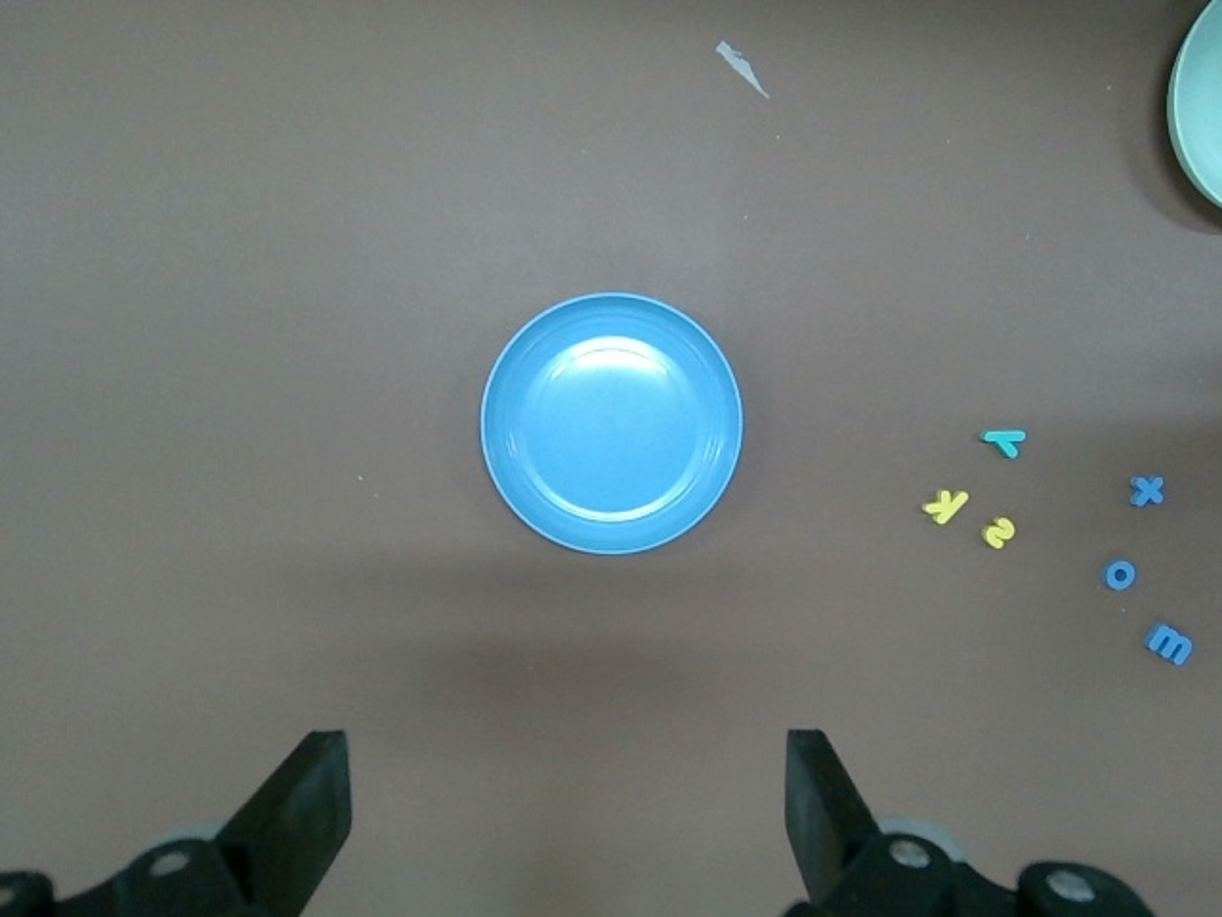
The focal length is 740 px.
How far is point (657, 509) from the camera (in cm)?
58.0
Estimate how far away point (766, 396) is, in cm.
59.0
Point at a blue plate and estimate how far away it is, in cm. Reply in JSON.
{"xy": [611, 426], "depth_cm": 57.6}
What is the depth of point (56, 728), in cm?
58.0
